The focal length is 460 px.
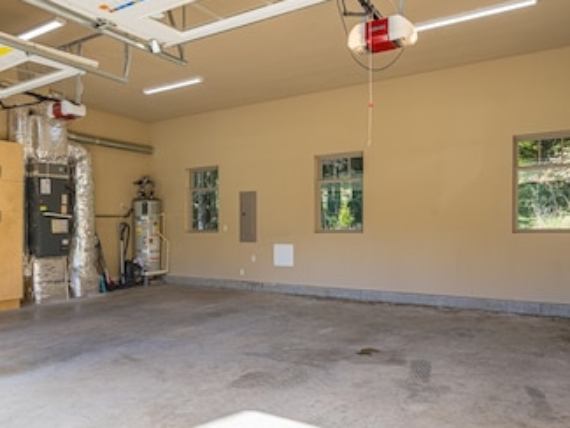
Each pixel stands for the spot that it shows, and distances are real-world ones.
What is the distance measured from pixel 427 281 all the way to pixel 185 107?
5.37 meters

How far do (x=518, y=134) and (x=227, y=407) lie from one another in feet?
18.5

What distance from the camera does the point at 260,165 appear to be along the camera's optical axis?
28.8 feet

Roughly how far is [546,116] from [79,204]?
720cm

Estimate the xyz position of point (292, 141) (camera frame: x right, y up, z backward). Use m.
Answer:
(0.08, 1.30, -8.46)

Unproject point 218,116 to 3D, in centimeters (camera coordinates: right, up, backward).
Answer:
(-138, 192, -922)

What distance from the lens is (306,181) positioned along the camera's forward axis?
8294mm

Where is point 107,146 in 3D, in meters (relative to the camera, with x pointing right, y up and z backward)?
(-3.46, 1.29, -8.75)

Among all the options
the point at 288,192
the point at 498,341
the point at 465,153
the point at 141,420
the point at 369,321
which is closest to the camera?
the point at 141,420

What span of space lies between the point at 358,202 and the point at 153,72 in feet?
12.5

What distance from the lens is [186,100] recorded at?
835 centimetres

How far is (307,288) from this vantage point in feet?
26.9

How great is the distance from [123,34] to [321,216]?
16.6 feet

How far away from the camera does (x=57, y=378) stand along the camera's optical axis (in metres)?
3.53

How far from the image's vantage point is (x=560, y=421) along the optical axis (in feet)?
9.59

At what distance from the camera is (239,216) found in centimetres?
897

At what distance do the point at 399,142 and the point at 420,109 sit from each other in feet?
1.88

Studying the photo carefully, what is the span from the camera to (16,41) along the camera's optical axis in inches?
136

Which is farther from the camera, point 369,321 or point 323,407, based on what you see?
point 369,321

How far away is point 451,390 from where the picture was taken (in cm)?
344

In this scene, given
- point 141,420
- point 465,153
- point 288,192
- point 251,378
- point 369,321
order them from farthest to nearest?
point 288,192, point 465,153, point 369,321, point 251,378, point 141,420

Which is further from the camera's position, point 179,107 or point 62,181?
point 179,107

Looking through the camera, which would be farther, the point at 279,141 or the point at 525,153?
the point at 279,141
